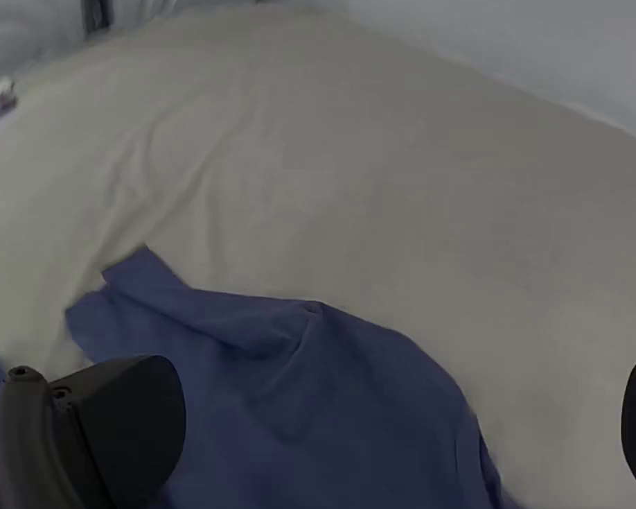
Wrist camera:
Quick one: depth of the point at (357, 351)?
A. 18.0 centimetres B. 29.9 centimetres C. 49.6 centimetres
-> B
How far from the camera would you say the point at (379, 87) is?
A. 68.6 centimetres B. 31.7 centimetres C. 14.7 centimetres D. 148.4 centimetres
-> A
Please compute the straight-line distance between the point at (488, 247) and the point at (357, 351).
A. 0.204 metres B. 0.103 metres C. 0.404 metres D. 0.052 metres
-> A
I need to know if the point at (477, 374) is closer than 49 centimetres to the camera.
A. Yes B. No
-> A
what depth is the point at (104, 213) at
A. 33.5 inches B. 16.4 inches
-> B
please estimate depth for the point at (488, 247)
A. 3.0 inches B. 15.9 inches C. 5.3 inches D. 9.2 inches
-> B
